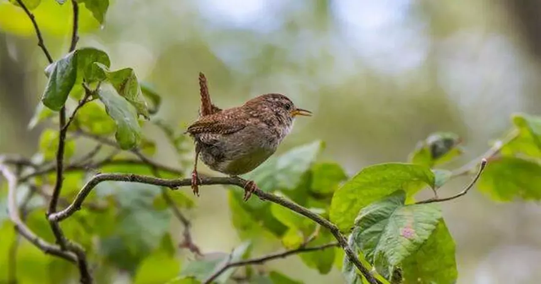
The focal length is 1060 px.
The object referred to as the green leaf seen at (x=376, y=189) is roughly 6.3 cm long.
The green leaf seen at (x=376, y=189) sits 63.2 cm from the camera.
